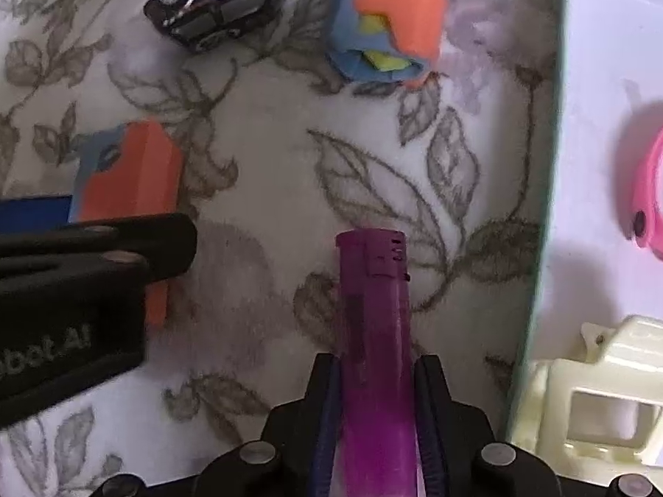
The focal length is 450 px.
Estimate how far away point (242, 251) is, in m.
0.140
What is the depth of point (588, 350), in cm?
11.4
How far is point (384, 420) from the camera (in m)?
0.112
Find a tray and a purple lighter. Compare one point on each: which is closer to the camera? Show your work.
Tray: pixel (659, 37), depth ≈ 14.8 cm
Purple lighter: pixel (373, 259), depth ≈ 12.0 cm
Compare the depths: 12.0 < 14.8
Closer to the camera: purple lighter
